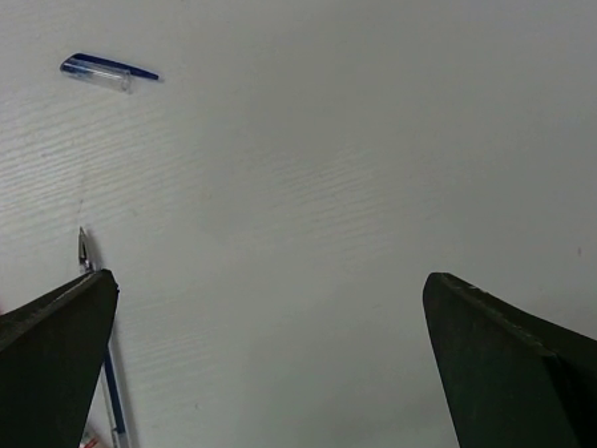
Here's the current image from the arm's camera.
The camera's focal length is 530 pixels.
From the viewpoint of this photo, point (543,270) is 275 millimetres away.
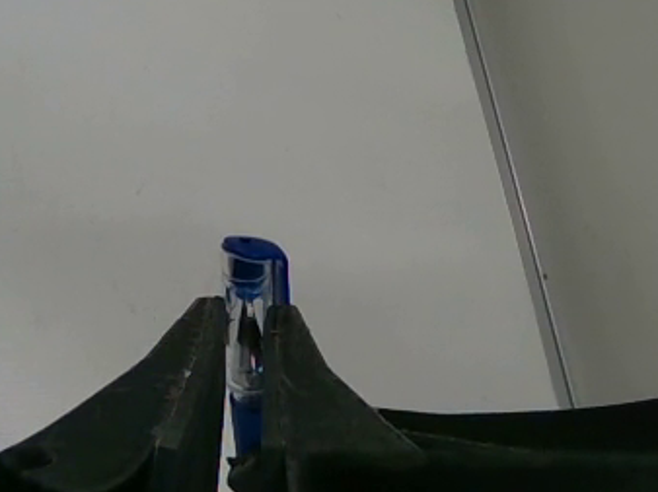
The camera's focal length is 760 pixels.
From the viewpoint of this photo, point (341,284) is 519 millimetres away.
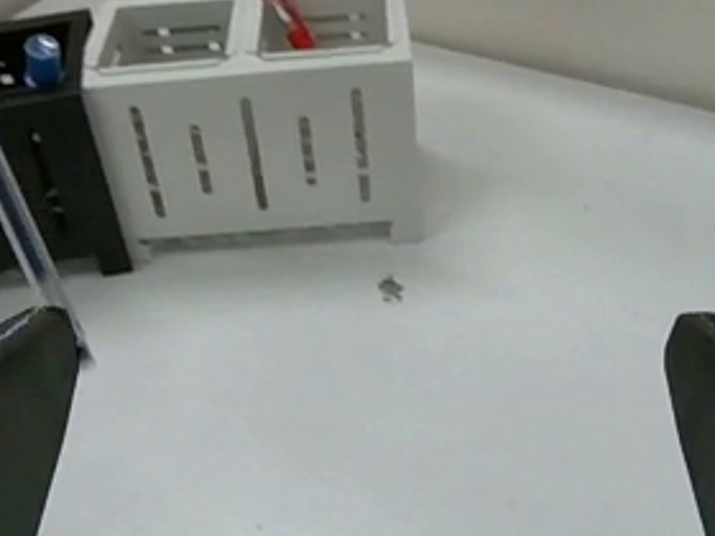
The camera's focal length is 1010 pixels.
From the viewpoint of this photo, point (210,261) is 624 millimetres away.
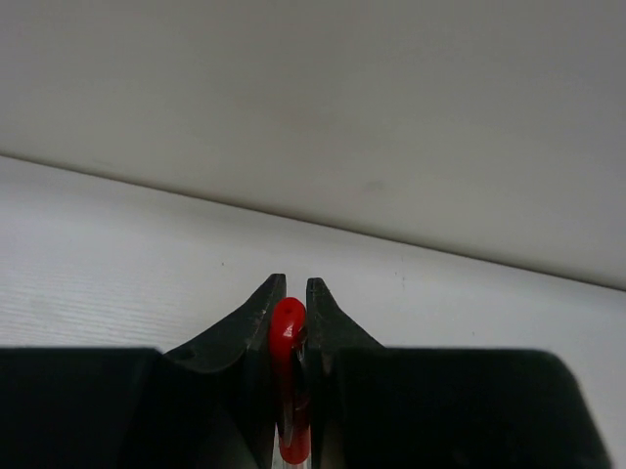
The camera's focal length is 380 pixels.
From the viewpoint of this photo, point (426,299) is 410 millimetres away.
